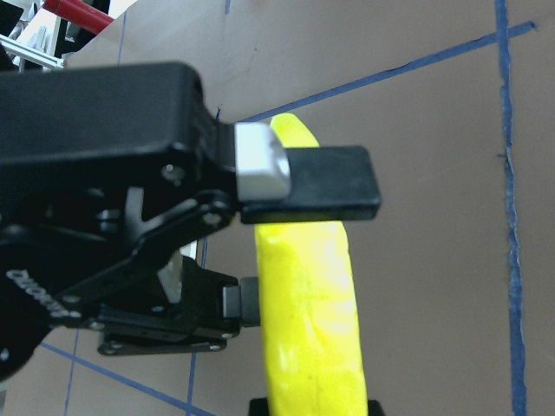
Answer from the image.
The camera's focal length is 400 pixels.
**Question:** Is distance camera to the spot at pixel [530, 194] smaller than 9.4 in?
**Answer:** No

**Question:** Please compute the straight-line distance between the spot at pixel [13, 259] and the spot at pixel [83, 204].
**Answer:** 1.1 in

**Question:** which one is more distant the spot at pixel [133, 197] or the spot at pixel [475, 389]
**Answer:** The spot at pixel [475, 389]

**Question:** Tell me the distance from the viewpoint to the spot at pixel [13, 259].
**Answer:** 4.9 in

